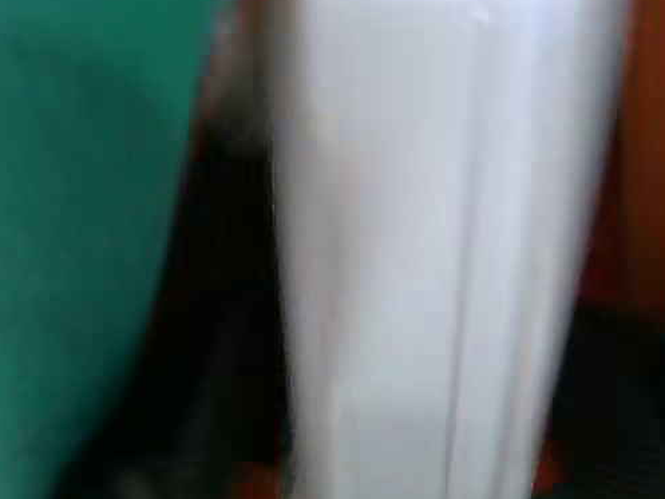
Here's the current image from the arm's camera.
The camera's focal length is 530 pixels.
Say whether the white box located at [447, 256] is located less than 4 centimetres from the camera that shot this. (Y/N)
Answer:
N
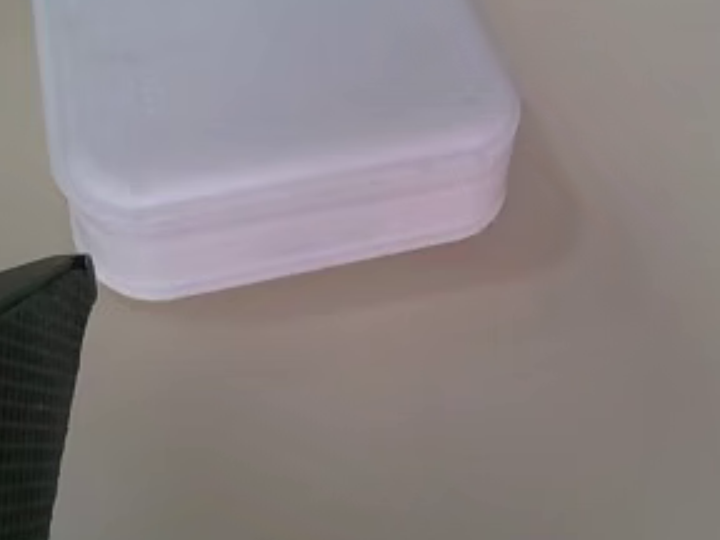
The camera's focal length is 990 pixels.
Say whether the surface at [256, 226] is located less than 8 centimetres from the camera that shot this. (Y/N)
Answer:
N
